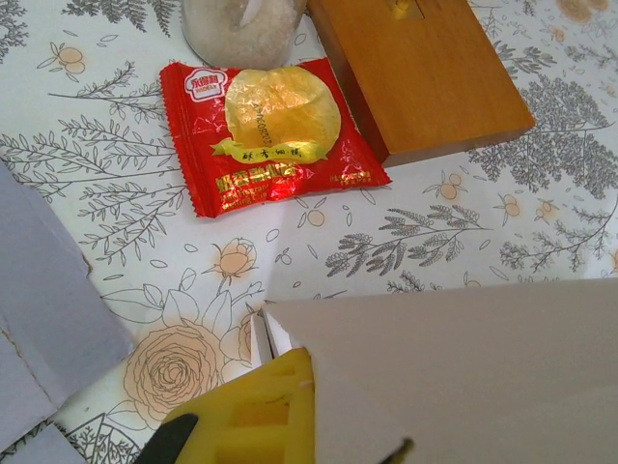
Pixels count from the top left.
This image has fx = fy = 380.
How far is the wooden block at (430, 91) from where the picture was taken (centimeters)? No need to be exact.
23 centimeters
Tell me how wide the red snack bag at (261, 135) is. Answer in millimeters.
93 millimeters
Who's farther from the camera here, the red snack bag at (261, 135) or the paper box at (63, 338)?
The red snack bag
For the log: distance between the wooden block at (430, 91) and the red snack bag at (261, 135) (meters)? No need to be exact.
0.11 meters
